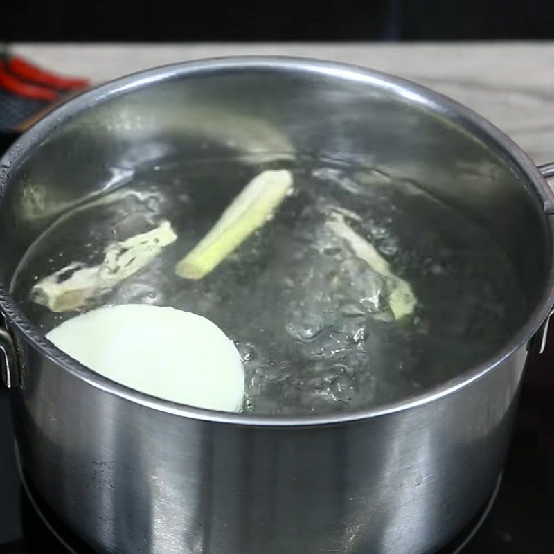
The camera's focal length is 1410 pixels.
Tell me if the lemongrass stalk at pixel [237, 222] is wider than 3 centimetres. (yes/no)
No
Which lies at the greater depth: the lemongrass stalk at pixel [237, 222] or the red chili pepper at pixel [43, 75]?
red chili pepper
Measure the straight-line distance from the lemongrass stalk at pixel [237, 222] to the red chili pepper at pixel [43, 75]. (Unit: cm) No need to be exact. Digits only.
21
The white food piece at pixel [157, 354]: how long? (Unit: cm) No need to be exact. Digits only.
7
